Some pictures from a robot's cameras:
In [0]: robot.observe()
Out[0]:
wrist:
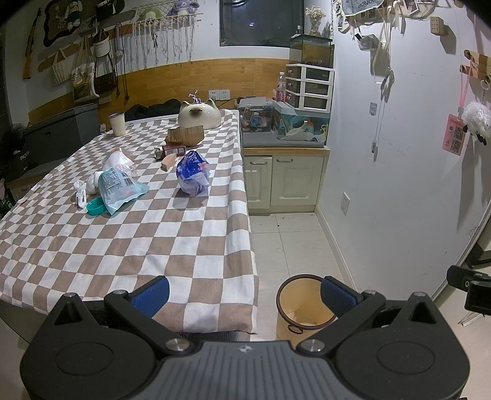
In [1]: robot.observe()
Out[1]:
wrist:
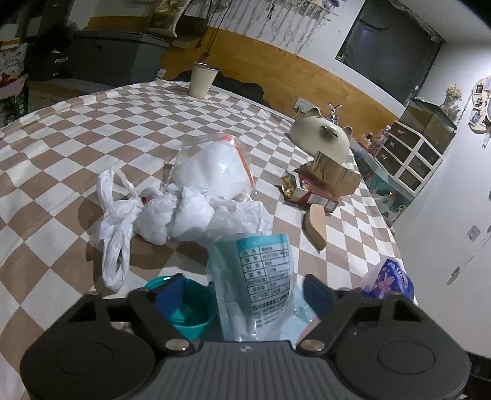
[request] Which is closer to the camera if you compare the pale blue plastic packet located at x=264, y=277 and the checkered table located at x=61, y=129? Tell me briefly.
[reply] The pale blue plastic packet.
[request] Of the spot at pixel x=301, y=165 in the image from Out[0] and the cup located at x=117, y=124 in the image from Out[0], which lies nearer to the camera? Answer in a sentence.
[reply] The closer one is the cup located at x=117, y=124 in the image from Out[0].
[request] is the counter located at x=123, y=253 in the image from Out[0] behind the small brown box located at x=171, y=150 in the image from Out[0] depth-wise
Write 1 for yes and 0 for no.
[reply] 0
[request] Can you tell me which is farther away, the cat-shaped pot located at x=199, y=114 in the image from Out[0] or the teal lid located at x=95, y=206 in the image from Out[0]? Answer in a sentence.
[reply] The cat-shaped pot is further away.
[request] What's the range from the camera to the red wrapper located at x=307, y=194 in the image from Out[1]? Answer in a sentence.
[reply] The camera is 0.323 metres from the red wrapper located at x=307, y=194 in the image from Out[1].
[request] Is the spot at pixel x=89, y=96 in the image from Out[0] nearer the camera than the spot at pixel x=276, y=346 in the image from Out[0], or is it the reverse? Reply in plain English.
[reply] The spot at pixel x=276, y=346 in the image from Out[0], by the look of it.
